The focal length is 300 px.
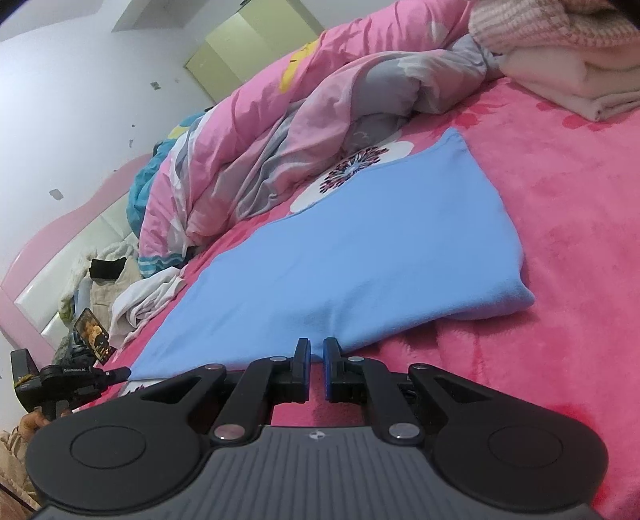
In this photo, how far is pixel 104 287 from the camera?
73.5 centimetres

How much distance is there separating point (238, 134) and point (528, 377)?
0.641 meters

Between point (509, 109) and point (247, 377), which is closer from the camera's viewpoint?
point (247, 377)

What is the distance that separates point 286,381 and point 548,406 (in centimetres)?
8.9

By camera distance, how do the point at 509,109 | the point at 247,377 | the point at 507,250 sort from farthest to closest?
the point at 509,109
the point at 507,250
the point at 247,377

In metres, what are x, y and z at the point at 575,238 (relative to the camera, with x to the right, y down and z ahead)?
(0.132, -0.019, 0.111)

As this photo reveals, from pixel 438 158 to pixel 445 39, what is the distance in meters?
0.393

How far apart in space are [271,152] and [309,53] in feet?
0.761

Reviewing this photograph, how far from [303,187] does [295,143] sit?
0.294ft

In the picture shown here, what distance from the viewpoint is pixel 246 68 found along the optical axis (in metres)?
1.833

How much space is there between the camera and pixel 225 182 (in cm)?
62.3

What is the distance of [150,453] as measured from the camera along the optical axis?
0.045 metres

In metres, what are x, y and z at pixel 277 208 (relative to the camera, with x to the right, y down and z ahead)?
(-0.081, -0.134, 0.589)

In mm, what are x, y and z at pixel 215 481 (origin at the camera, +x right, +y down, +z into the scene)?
(-18, 36, 42)

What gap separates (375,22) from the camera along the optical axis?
1.439 feet

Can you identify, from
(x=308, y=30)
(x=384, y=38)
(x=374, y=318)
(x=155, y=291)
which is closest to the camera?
(x=374, y=318)

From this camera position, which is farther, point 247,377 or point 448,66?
point 448,66

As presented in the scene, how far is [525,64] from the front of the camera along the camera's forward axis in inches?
9.55

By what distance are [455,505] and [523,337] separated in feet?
0.285

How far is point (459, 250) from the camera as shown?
0.143m

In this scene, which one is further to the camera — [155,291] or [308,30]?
[308,30]

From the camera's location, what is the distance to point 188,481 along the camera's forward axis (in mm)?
40

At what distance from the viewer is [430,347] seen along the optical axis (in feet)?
0.398
